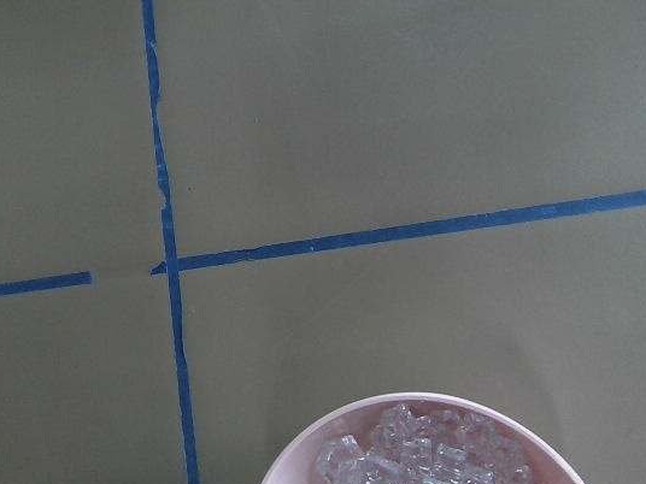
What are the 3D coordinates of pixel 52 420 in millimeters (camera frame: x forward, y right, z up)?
(462, -220, -146)

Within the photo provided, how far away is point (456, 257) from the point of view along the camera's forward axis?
0.391 m

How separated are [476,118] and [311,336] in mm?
198

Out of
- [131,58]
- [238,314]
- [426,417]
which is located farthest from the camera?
[131,58]

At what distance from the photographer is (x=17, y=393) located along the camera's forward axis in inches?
18.55

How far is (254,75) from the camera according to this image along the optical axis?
433 millimetres

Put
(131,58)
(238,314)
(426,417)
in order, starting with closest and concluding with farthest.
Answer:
(426,417)
(238,314)
(131,58)

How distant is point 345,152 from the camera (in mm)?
413

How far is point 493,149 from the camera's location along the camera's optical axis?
1.272 feet

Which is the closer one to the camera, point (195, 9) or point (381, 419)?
point (381, 419)

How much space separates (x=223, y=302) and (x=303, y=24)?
0.727ft

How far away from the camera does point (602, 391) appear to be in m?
0.364

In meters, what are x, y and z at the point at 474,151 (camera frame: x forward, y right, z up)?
(0.391, 0.107, 0.064)

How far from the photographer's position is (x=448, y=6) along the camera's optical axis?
0.399m

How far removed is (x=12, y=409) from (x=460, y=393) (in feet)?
1.199

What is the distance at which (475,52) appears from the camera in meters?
0.394

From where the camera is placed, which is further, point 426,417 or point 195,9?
point 195,9

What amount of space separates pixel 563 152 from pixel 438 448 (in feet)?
0.704

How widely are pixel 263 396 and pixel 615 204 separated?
0.284 metres

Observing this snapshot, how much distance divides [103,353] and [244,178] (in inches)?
7.14

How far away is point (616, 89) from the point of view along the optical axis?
37.0cm

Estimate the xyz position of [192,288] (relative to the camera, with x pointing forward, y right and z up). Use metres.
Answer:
(0.438, -0.102, -0.036)

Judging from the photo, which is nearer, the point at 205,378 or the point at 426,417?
the point at 426,417
